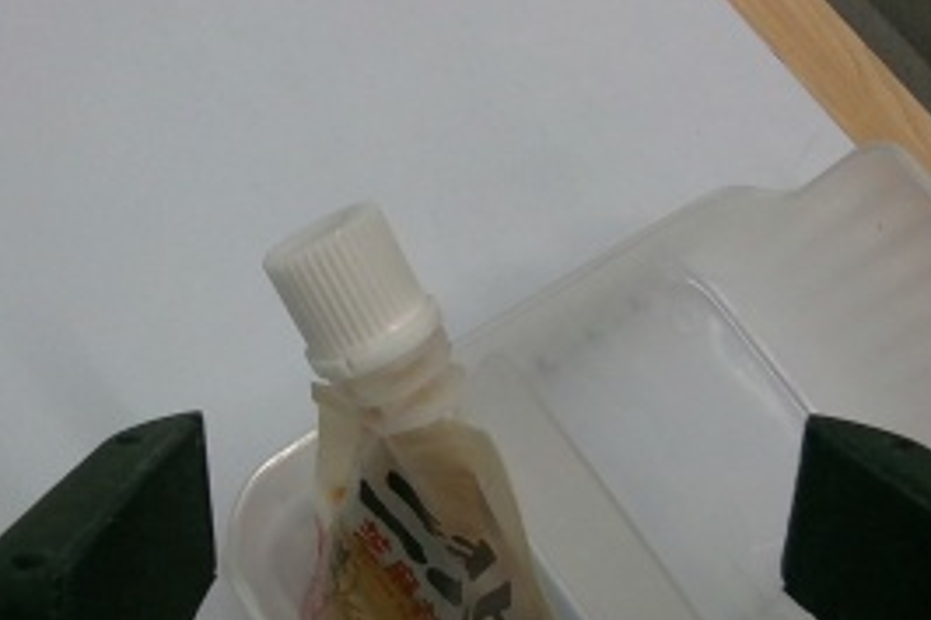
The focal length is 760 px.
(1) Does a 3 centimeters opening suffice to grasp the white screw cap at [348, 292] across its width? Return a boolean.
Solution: True
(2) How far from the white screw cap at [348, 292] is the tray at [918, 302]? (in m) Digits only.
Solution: 0.235
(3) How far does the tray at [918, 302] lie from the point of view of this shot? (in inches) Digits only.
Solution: 9.9
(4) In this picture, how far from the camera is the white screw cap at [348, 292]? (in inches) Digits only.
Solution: 3.6
